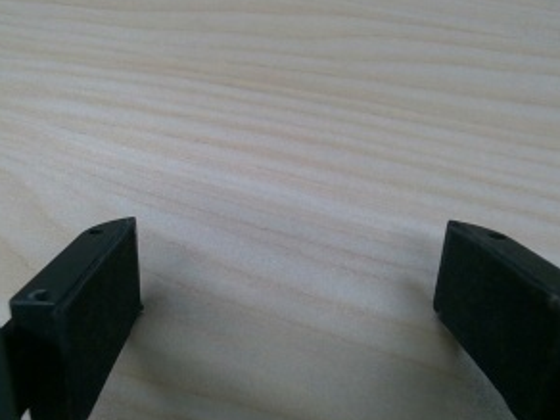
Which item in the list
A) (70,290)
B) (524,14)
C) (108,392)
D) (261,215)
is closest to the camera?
(70,290)

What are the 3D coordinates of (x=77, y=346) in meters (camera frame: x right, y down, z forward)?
(-0.031, 0.021, 0.060)

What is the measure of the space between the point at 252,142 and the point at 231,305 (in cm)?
5.2

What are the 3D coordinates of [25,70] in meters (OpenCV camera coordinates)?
(-0.089, -0.049, 0.139)

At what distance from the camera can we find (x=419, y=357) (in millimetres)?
99

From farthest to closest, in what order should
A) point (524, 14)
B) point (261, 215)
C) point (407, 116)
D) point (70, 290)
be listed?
1. point (524, 14)
2. point (407, 116)
3. point (261, 215)
4. point (70, 290)

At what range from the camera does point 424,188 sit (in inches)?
4.87

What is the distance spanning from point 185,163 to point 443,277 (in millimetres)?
76

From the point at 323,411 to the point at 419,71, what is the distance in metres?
0.115

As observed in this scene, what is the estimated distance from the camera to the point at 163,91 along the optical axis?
0.450 feet

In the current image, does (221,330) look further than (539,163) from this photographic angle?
No

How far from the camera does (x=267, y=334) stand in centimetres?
9.9

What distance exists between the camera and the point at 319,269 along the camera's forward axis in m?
0.109

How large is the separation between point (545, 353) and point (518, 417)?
0.043ft

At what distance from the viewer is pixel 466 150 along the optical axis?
13.2 cm

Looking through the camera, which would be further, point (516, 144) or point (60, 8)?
point (60, 8)

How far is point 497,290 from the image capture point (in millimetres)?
74

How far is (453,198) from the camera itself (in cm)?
12.2

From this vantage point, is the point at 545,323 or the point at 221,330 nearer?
the point at 545,323

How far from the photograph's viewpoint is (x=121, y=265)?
0.077 metres

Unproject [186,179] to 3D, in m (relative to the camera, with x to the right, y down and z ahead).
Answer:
(-0.027, -0.009, 0.120)

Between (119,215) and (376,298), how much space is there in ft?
0.235

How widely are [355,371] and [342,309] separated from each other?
14mm
